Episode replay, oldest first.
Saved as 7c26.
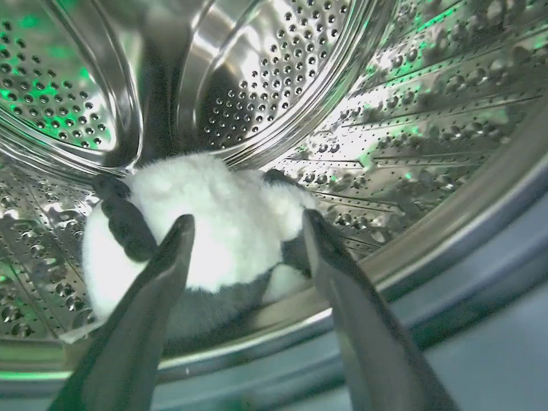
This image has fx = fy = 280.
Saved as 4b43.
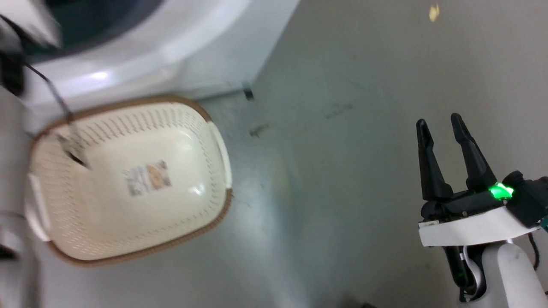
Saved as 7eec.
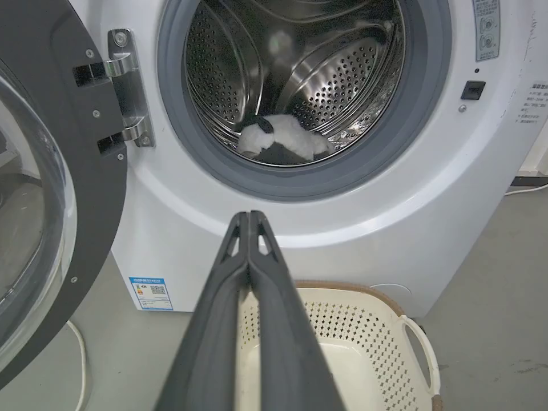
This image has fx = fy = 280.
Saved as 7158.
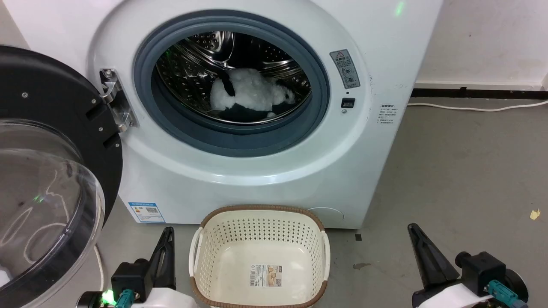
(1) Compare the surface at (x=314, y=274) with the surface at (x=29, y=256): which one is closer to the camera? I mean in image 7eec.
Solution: the surface at (x=29, y=256)
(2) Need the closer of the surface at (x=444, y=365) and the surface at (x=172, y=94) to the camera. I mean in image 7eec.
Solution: the surface at (x=172, y=94)
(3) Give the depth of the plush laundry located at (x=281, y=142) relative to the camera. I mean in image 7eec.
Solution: approx. 50.4 centimeters
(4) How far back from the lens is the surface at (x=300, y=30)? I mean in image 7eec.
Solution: approx. 60.4 centimeters
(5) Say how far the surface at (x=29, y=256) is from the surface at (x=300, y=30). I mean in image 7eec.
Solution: approx. 63.7 centimeters
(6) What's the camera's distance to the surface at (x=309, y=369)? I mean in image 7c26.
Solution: approx. 13.7 centimeters
